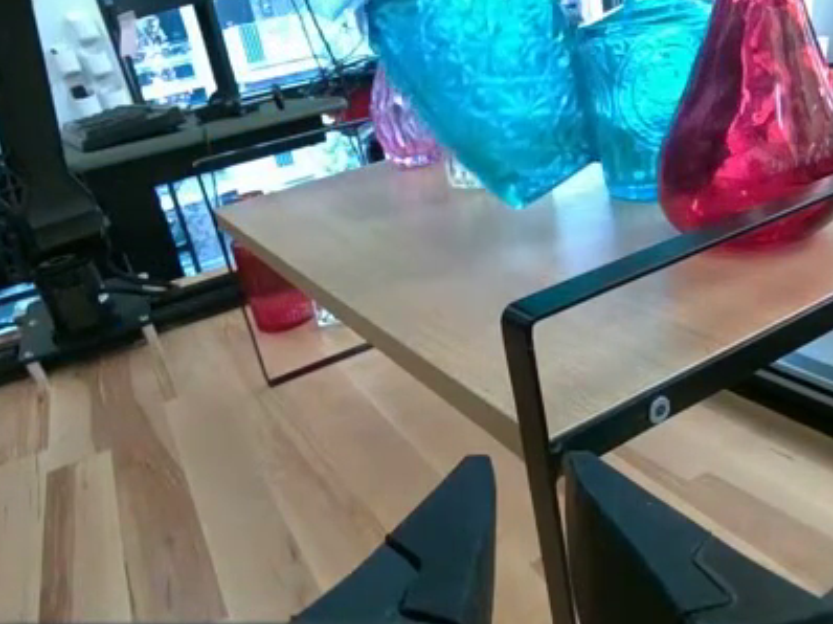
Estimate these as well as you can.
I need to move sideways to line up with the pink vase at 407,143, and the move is 5.3 cm left.
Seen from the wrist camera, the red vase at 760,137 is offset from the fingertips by 8.8 cm right.
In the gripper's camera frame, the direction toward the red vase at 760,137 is up.
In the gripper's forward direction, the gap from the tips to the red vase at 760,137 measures 14.4 cm.
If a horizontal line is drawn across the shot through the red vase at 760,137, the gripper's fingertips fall below it.
